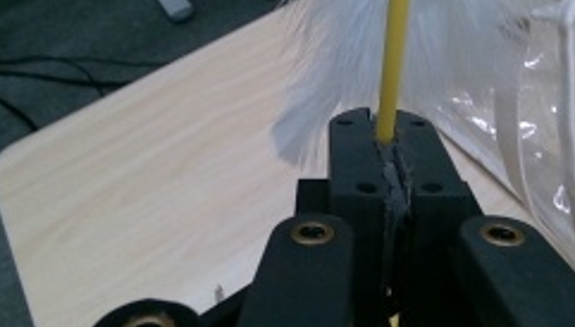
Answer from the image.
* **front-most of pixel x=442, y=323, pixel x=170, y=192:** pixel x=442, y=323
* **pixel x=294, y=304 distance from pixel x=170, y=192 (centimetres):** 35.7
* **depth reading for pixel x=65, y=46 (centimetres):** 150.0
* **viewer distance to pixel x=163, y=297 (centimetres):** 36.1
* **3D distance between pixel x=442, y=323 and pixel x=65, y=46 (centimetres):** 159.7
